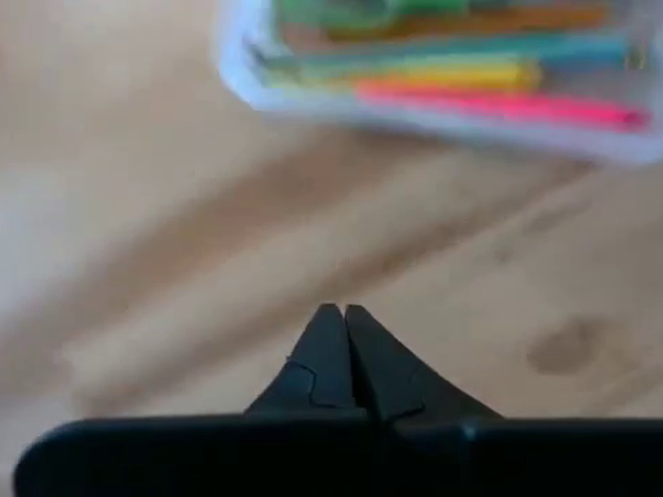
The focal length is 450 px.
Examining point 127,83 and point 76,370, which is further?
point 127,83

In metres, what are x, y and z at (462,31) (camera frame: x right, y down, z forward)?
(0.067, -0.113, 0.235)

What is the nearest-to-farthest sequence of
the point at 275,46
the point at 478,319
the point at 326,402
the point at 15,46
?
the point at 326,402 → the point at 478,319 → the point at 275,46 → the point at 15,46

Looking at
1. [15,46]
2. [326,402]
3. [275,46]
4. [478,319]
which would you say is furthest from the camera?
[15,46]

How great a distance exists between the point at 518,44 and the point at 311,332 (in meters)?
0.212

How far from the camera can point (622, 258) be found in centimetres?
22.0

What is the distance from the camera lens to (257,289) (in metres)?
0.234

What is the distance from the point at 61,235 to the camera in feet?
0.830

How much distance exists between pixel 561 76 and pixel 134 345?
0.265 m

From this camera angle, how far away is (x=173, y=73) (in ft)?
0.873

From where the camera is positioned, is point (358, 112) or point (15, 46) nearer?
point (358, 112)

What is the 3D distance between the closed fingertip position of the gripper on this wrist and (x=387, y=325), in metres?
0.118

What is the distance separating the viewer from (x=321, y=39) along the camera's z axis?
248 mm

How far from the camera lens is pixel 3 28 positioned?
287 millimetres

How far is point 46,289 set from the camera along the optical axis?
9.74 inches

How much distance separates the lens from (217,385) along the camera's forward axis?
227 millimetres

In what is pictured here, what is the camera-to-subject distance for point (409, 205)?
23.5 centimetres

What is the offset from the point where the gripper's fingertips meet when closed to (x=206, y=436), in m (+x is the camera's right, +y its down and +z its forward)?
(-0.014, -0.005, -0.076)

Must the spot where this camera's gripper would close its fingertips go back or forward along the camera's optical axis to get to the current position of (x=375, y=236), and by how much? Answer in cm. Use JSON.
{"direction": "forward", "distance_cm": 12.4}

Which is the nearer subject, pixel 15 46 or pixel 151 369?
pixel 151 369

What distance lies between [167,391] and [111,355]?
39 mm

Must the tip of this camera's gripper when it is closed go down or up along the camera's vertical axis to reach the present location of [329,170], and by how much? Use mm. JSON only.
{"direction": "up", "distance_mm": 62}

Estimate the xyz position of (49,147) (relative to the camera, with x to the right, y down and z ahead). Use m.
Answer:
(-0.174, -0.063, 0.266)

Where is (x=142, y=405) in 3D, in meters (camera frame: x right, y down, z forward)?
(-0.099, 0.082, 0.229)

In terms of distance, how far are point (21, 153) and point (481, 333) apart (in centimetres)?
28.7

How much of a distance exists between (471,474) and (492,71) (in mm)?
228

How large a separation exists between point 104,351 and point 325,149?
0.163 metres
